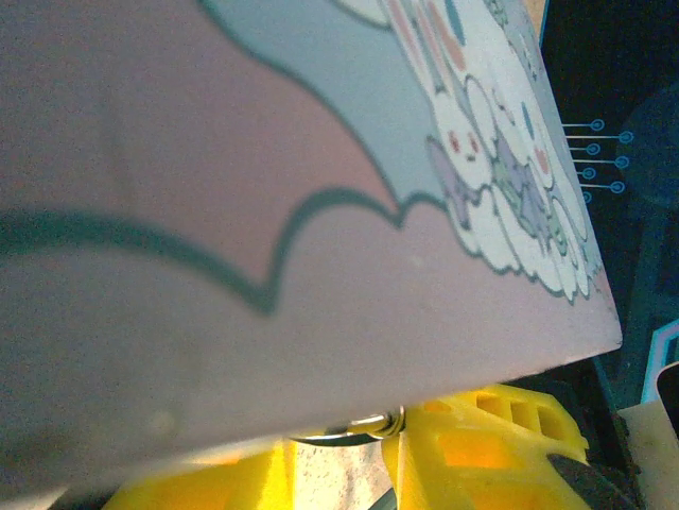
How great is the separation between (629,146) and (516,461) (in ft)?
2.266

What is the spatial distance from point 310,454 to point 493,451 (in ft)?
0.666

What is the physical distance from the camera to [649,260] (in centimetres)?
56.9

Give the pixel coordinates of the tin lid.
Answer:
[265,211]

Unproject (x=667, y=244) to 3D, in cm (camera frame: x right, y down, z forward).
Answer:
(45.0, -1.3, 55.9)

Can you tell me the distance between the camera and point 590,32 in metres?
0.636

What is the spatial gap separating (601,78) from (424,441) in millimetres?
739

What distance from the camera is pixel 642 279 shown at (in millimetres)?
571

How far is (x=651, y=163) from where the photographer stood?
1.894ft

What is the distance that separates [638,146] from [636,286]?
20.2 cm

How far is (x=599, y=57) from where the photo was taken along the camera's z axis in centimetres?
62.5

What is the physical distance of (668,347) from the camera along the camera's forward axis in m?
0.549

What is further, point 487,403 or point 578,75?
point 578,75

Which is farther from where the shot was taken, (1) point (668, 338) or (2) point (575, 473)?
(1) point (668, 338)

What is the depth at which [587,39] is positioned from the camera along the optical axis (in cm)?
63.7

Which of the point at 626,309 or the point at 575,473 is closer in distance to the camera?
the point at 575,473

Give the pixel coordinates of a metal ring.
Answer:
(373, 426)

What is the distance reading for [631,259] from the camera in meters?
0.580

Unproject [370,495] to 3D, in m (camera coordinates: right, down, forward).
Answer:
(0.025, 0.194, 0.330)
